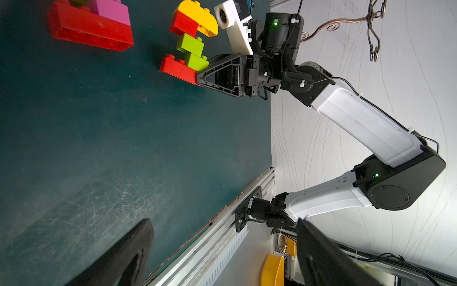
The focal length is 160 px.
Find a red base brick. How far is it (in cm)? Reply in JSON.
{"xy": [177, 68], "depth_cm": 22.5}
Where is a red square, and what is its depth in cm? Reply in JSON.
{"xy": [184, 23], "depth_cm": 21.2}
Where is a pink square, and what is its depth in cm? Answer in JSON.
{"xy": [111, 11], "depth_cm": 16.2}
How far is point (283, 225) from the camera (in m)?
0.443
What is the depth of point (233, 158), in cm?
45.0
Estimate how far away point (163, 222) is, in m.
0.263
